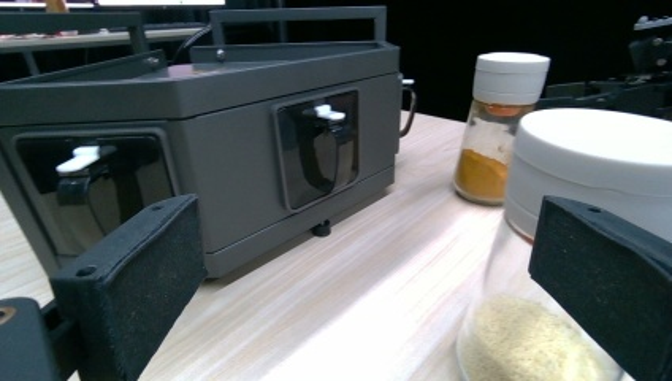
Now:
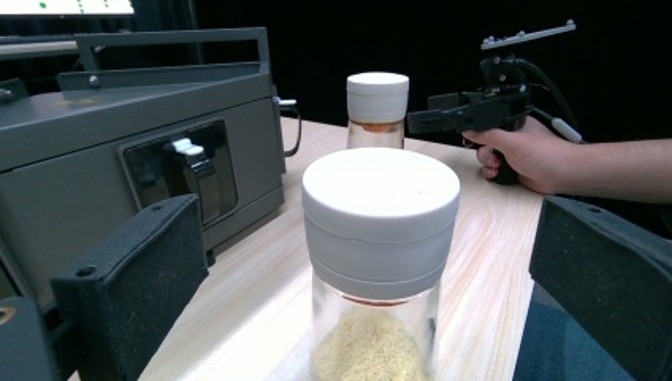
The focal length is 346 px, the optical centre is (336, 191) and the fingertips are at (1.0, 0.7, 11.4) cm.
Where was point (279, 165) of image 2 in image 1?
[395, 144]
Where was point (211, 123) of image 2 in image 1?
[347, 92]
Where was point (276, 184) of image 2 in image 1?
[390, 163]
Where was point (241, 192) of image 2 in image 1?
[362, 166]
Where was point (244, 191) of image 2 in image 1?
[365, 165]
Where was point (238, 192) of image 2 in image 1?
[359, 165]
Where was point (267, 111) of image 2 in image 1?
[392, 87]
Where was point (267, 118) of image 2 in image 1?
[391, 94]
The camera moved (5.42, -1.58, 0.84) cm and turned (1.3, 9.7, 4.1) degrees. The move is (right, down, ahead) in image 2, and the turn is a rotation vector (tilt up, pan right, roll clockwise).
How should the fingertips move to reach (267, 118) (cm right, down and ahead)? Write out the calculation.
Same point in image 1: (391, 94)
Lens distortion: small
Corrected for the turn = (391, 94) rotated by (-1.3, -9.7, -4.1) degrees = (325, 102)
Disparity in x = 325 - 267 = 58 px
Pixels from centre = 325 - 336 = -11 px
Depth = (focal length · move right - pixels from centre · move ahead) / disparity = (346 · 5.42 - (-11) · 0.84) / 58 = (1875.32 - (-9.24)) / 58 = 1884.56 / 58 = 32.5 cm
Right of the camera = (x - centre x) · depth / focal length = (267 - 336) · 32.5 / 346 = -6.5 cm
Down from the camera = (y - centre y) · depth / focal length = (118 - 191) · 32.5 / 346 = -6.9 cm
From the fingertips = (right, down, depth) - fingertips = (-6.5, -6.9, 32.5) - (1.0, 0.7, 11.4) = (-7.5, -7.6, 21.1) cm
Between the fingers? no
